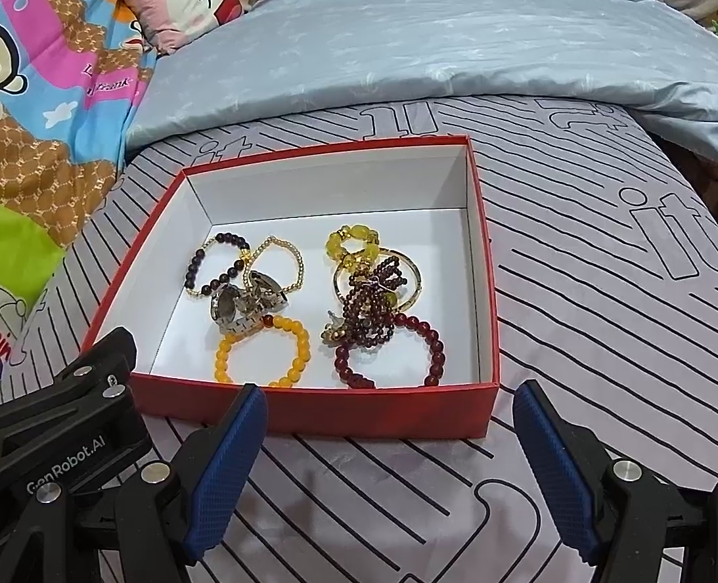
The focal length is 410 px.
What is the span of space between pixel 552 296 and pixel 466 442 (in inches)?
4.33

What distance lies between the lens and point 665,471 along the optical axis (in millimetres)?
154

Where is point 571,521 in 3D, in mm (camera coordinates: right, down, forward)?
(41, 46, 64)

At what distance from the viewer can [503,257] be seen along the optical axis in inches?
10.50

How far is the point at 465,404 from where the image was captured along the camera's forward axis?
0.526ft

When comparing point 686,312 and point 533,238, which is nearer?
point 686,312

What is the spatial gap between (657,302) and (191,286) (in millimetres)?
339

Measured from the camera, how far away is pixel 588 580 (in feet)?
0.435

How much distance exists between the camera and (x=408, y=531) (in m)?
0.172

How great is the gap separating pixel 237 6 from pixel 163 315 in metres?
1.092

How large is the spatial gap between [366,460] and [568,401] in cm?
11.3

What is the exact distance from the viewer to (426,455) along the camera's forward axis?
0.641 feet

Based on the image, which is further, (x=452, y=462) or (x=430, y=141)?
(x=430, y=141)

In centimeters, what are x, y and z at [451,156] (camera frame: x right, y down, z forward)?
(6.4, -9.5, 26.9)

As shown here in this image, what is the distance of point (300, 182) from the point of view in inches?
12.00

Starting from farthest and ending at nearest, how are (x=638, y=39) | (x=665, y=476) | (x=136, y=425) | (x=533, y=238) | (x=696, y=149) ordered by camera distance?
(x=638, y=39) → (x=696, y=149) → (x=533, y=238) → (x=665, y=476) → (x=136, y=425)

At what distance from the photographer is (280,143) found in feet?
1.413

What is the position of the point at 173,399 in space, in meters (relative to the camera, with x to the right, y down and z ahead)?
(-0.103, 0.059, 0.203)

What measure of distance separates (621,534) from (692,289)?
0.253m

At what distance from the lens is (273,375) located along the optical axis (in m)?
0.244

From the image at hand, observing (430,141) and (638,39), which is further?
(638,39)

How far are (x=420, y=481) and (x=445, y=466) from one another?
15mm

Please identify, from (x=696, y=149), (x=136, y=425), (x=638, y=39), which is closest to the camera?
(x=136, y=425)
